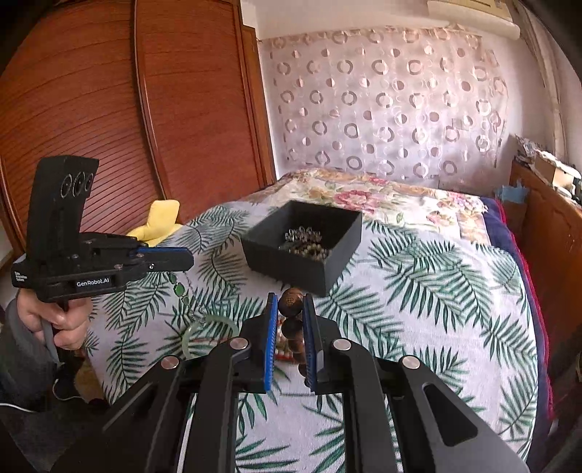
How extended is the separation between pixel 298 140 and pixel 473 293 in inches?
89.36

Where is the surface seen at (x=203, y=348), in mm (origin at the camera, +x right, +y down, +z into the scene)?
(-98, 116, 221)

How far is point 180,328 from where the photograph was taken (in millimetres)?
248

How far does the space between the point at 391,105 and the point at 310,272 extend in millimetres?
1983

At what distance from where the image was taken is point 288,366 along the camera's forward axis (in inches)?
7.72

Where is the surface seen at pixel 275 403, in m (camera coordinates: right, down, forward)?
(-0.013, 0.142, 0.164)

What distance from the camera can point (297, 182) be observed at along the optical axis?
53.80 inches

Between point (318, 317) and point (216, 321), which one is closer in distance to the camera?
point (318, 317)

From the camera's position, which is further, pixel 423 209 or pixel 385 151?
pixel 385 151

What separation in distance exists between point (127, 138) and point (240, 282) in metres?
0.868

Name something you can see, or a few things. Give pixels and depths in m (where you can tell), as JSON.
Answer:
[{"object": "pale green bangle", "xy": [209, 329]}, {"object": "palm-leaf cloth", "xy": [437, 309], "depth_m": 0.215}]

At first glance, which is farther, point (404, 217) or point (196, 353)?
point (404, 217)

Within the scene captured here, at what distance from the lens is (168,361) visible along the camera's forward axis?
64mm

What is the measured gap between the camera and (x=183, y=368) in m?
0.064

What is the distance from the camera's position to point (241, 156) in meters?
1.280

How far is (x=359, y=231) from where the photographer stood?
0.317 m

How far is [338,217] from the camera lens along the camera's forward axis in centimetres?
33.4

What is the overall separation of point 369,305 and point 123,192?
97.3 cm
